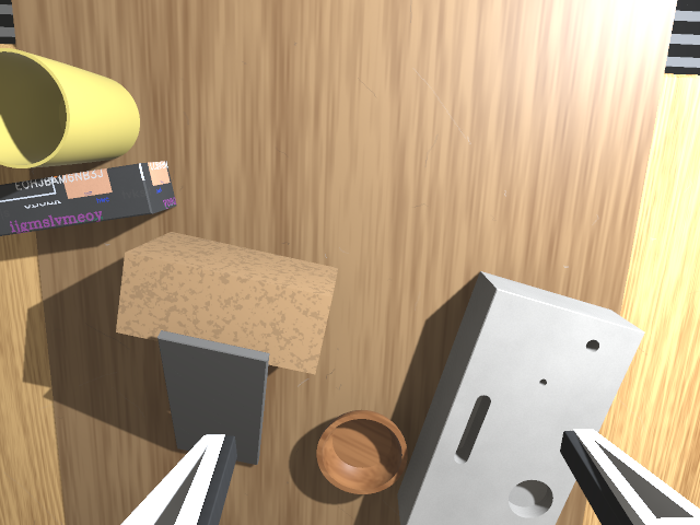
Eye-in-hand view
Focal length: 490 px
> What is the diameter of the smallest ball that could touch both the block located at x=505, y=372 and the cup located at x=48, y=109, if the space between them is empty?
22 centimetres.
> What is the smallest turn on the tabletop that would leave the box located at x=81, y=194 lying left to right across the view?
8°.
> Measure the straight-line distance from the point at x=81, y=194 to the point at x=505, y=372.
25 centimetres.
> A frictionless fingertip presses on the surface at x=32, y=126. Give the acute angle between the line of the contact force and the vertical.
88°.
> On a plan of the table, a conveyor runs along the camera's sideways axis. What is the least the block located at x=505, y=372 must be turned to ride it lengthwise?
73°.
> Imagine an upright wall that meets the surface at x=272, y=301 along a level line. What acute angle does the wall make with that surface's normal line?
0°.
